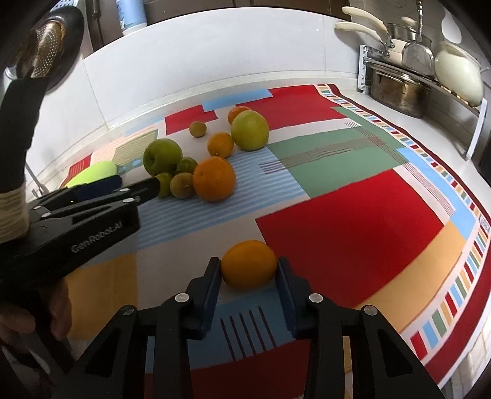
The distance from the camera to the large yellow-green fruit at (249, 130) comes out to 21 centimetres.
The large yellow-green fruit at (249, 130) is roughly 5 centimetres across.
